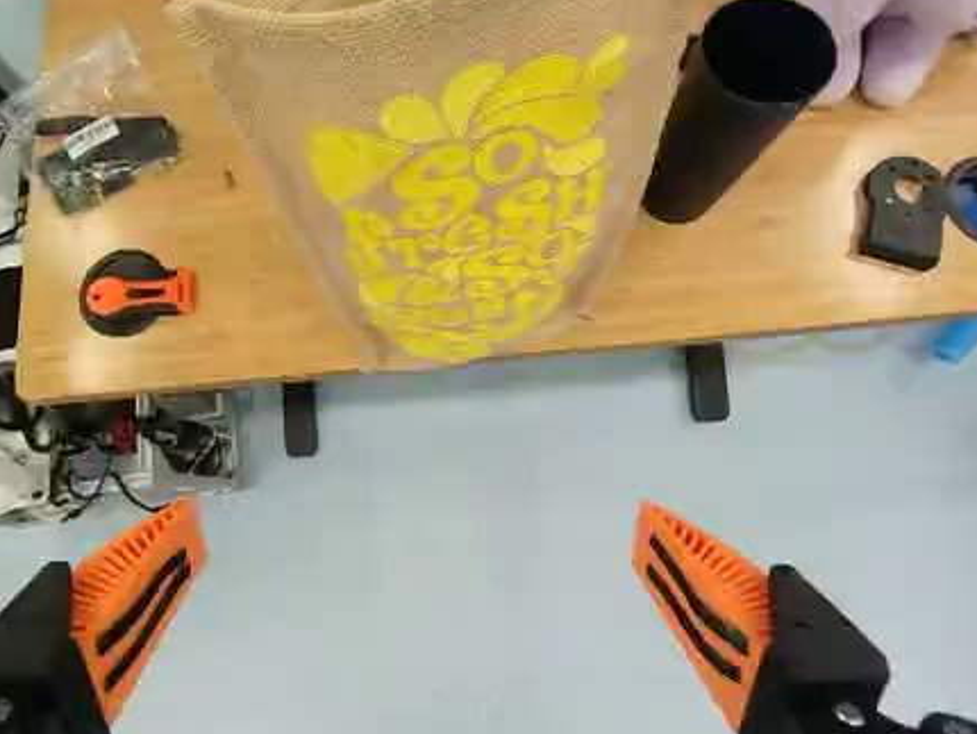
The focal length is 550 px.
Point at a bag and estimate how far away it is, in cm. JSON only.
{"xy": [453, 130], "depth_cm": 24.5}
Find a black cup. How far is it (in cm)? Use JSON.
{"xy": [762, 57], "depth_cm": 39.3}
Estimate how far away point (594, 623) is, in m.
1.083
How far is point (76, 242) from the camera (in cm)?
56.1
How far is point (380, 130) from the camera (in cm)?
23.7
